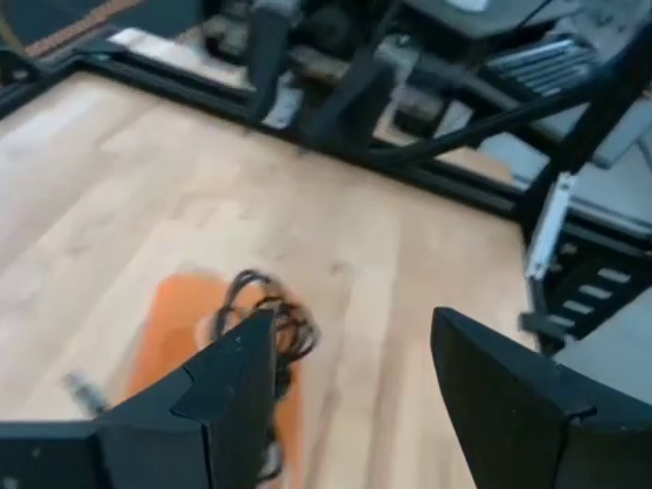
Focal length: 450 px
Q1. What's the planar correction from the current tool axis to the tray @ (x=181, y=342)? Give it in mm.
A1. It's 130mm left and 156mm down.

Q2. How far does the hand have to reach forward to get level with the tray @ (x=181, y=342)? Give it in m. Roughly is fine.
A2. Looks like 0.25m.

